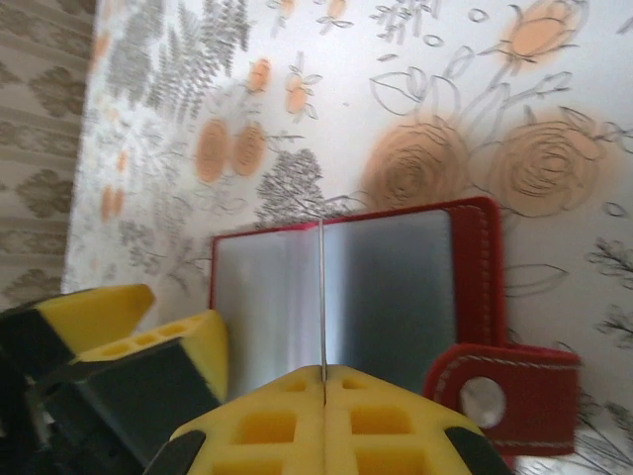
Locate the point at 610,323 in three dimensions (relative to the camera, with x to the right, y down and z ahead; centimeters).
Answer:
(6.9, 2.0, 9.0)

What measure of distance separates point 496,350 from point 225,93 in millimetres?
206

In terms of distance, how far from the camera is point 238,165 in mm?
213

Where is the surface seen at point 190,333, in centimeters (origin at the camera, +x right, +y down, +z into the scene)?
(-5.2, 3.9, 15.6)

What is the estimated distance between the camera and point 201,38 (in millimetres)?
261

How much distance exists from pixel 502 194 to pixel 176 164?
228 millimetres

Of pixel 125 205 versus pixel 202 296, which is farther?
pixel 125 205

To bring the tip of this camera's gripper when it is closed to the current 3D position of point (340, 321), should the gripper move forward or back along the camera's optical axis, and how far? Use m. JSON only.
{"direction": "forward", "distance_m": 0.048}

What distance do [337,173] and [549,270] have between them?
0.282 feet

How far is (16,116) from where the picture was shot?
1.644 ft

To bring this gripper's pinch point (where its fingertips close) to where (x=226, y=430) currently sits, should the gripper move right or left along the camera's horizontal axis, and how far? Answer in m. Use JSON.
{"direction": "left", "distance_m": 0.017}

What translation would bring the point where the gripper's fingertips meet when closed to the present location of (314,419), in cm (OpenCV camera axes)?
(-0.2, -0.4, -2.7)

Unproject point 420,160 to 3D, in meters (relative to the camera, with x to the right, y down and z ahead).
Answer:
(0.034, -0.026, 0.130)

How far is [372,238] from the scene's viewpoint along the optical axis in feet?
0.45

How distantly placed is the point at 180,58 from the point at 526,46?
0.822 ft

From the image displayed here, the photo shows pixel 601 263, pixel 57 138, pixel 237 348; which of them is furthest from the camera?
pixel 57 138

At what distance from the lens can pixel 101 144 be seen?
0.42 metres

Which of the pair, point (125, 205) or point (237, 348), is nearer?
point (237, 348)

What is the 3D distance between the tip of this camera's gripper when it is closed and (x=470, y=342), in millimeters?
45

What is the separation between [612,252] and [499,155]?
38 mm

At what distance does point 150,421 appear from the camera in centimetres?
14.1

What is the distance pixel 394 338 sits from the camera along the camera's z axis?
4.94 inches

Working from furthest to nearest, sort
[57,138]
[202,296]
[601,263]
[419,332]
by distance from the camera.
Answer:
[57,138] → [202,296] → [419,332] → [601,263]

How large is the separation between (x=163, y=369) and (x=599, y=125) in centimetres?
15.8

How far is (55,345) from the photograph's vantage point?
0.22 meters

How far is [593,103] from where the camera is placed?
0.10 m

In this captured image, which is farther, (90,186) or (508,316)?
(90,186)
